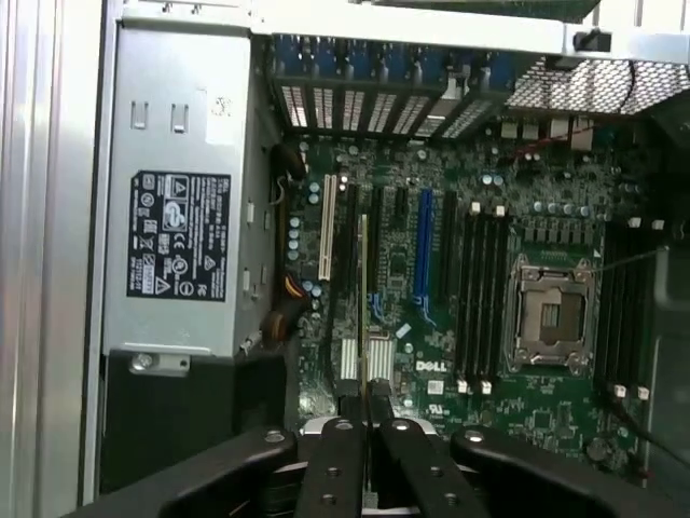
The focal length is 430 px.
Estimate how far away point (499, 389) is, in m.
0.371
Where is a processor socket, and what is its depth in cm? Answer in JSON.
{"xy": [550, 299], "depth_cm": 36.6}
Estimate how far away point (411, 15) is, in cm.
20.9
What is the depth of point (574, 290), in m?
0.365
